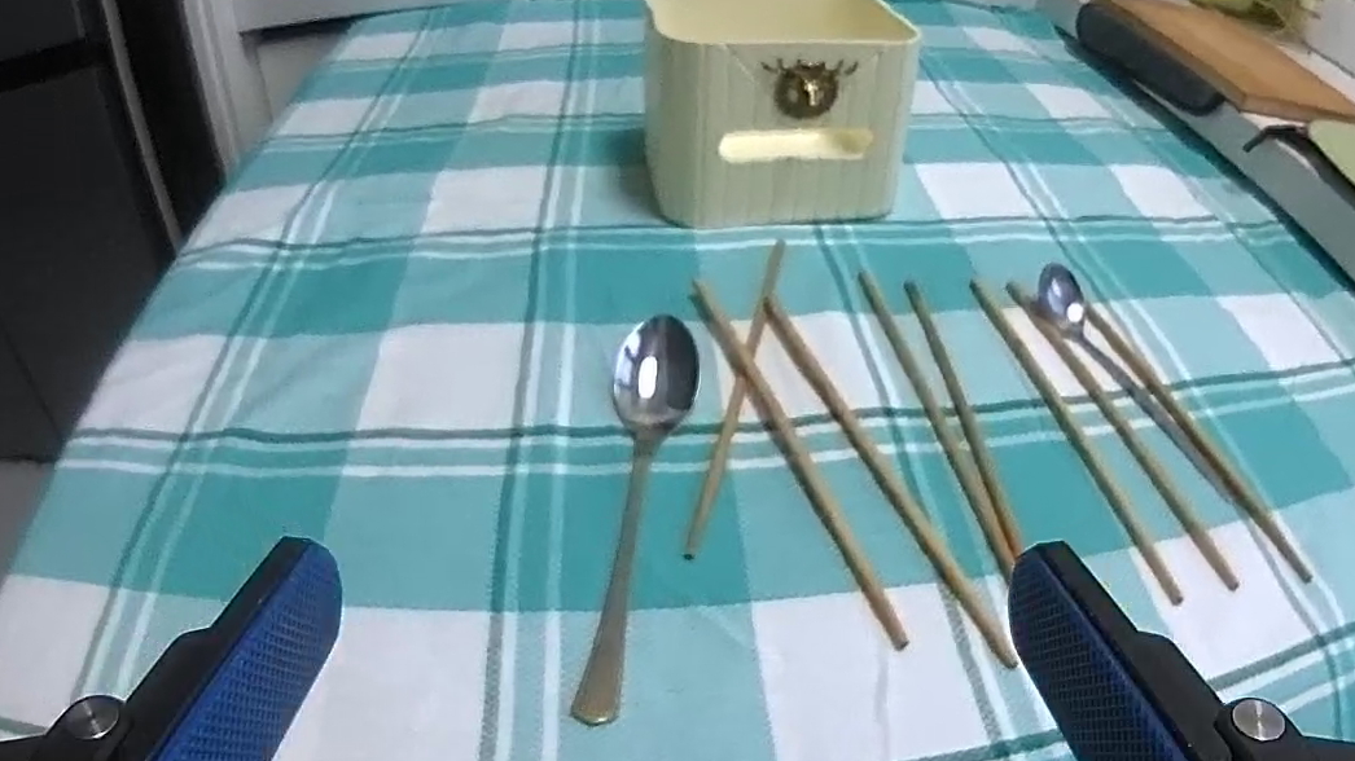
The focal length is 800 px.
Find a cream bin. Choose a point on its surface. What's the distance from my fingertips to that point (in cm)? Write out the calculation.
Where the fingertips would meet: pixel (668, 528), depth ≈ 13.1 cm
Cream bin: pixel (777, 118), depth ≈ 45.9 cm
Ahead = object depth - fingertip depth = 45.9 - 13.1 = 32.8 cm
Right of the fingertips ≈ 6.4 cm
Down from the fingertips ≈ -15.4 cm
Straight-line distance = sqrt(ahead^2 + right^2 + down^2) = sqrt(32.8^2 + 6.4^2 + (-15.4)^2) = 36.8 cm
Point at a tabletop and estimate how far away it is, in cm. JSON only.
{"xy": [365, 291], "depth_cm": 44.8}
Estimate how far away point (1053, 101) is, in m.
0.694
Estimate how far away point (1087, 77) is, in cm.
76.1
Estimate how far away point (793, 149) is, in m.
0.476
